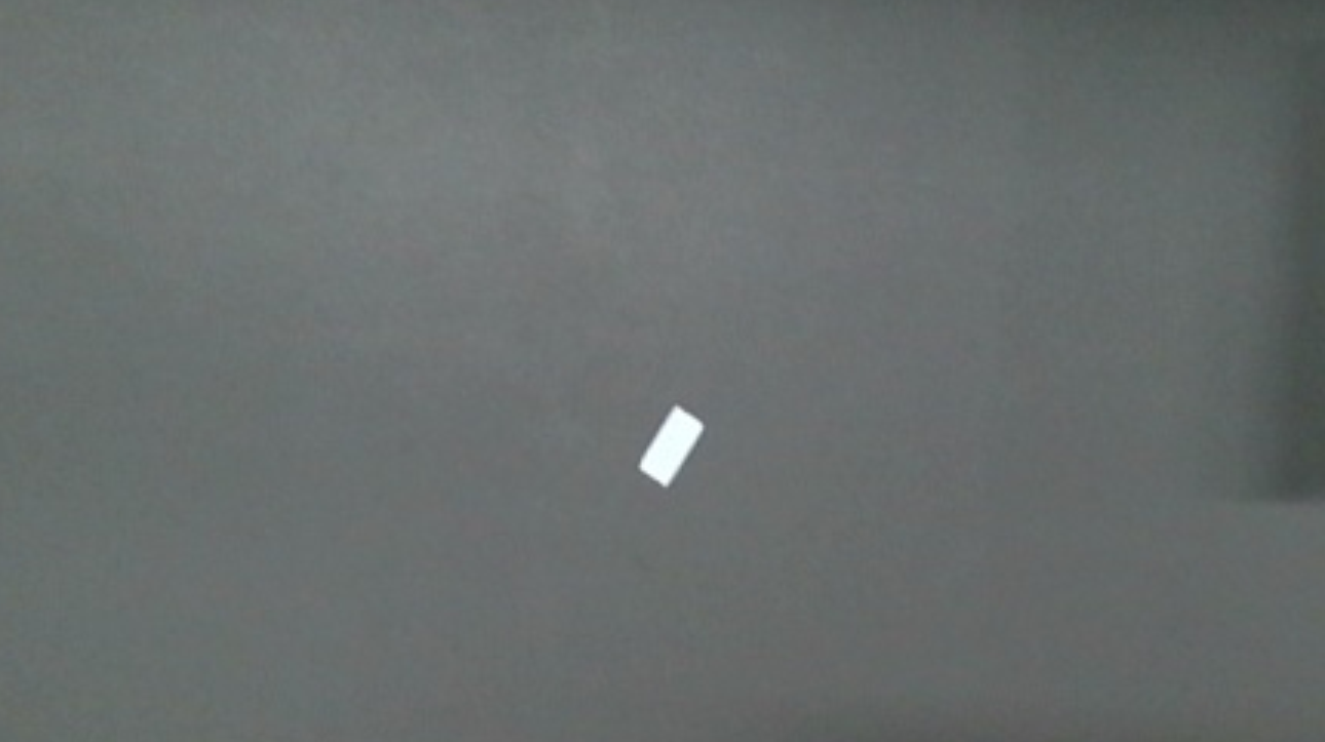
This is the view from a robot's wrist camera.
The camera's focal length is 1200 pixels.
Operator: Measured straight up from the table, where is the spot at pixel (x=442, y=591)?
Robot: Relative to the table, the height of the spot at pixel (x=442, y=591) is 0.0 cm.
